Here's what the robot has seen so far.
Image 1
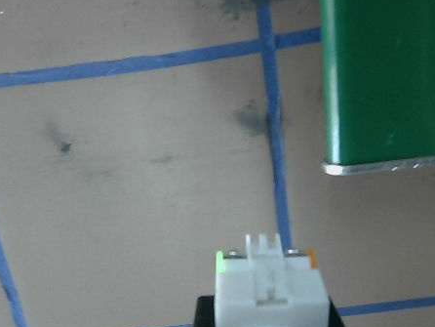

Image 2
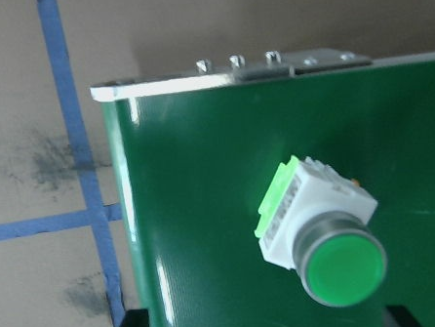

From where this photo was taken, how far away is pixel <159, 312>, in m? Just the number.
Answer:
0.262
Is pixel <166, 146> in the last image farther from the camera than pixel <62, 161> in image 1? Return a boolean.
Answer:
false
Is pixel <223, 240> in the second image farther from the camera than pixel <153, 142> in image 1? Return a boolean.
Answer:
false
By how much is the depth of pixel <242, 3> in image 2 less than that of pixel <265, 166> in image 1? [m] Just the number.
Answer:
0.067
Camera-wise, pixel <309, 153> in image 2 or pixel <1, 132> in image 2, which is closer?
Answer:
pixel <309, 153> in image 2
